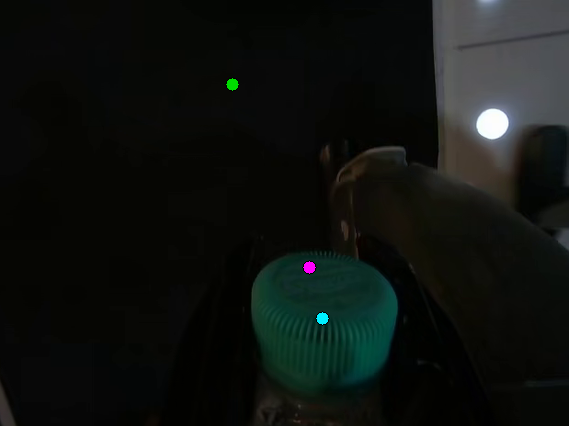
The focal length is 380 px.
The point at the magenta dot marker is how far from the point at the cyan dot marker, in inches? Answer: 0.5
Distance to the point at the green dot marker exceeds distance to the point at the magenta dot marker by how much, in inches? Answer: 19.2
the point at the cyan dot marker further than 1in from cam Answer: yes
